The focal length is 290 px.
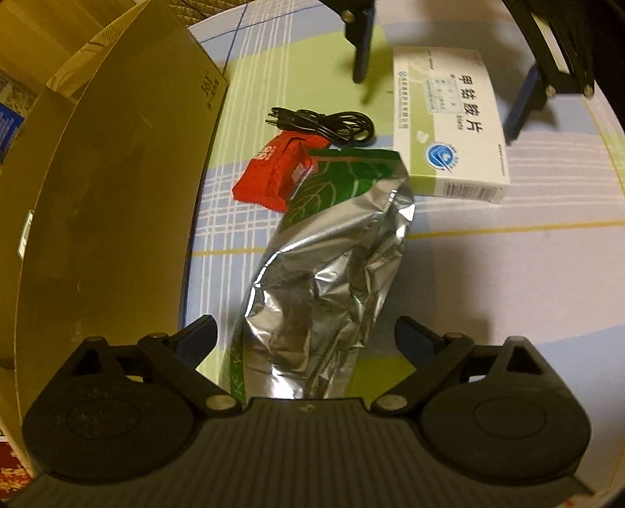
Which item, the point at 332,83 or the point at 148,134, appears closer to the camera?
the point at 148,134

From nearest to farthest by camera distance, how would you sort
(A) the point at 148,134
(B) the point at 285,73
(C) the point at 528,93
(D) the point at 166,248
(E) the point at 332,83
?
(C) the point at 528,93, (A) the point at 148,134, (D) the point at 166,248, (E) the point at 332,83, (B) the point at 285,73

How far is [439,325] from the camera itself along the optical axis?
0.483ft

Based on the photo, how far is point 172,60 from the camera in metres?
0.174

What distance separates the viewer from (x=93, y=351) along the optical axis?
0.071 metres

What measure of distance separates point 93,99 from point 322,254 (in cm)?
15.5

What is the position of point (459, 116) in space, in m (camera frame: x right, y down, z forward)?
(0.093, -0.080, 0.148)

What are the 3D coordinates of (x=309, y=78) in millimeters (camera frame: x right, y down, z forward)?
(2, -151, 228)

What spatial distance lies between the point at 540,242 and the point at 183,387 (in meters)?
0.192

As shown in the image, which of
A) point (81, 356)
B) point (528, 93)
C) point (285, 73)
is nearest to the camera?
point (81, 356)

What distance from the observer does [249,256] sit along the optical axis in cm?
20.0

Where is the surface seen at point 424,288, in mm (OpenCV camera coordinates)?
(67, 23, 156)

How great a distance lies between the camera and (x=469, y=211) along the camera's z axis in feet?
0.516

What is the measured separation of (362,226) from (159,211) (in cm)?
13.8

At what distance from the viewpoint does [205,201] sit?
0.226m

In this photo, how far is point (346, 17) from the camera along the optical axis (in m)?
0.127

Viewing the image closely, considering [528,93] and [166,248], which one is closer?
[528,93]

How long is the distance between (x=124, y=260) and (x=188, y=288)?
2.58 inches

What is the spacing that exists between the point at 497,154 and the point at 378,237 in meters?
0.092

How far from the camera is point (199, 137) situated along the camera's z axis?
22.2cm

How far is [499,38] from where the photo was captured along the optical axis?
0.179 metres

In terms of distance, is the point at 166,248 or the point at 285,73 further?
the point at 285,73

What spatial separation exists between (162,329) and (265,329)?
0.346 ft
